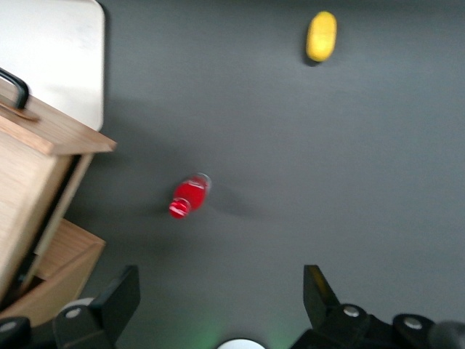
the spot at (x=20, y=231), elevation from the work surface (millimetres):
303
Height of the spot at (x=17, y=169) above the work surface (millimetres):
275
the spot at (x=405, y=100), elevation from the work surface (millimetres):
0
